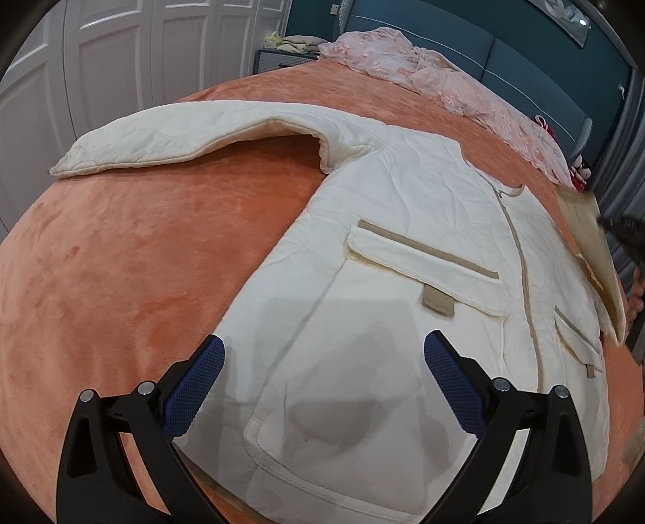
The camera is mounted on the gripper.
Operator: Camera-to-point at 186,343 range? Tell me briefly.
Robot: Roughly 13.0 cm from the viewpoint.
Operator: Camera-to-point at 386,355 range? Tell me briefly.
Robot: Roughly 13.2 cm from the viewpoint.
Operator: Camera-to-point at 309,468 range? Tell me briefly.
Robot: Roughly 8.8 cm from the viewpoint.
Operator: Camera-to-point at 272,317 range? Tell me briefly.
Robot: Roughly 13.5 cm from the viewpoint.
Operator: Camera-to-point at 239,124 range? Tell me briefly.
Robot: Roughly 20.1 cm from the viewpoint.
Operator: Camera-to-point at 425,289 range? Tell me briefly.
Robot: Roughly 16.2 cm from the viewpoint.
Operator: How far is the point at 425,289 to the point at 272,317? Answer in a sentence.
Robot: The distance is about 10.3 cm.
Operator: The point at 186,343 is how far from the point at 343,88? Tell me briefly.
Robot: Just about 70.3 cm.
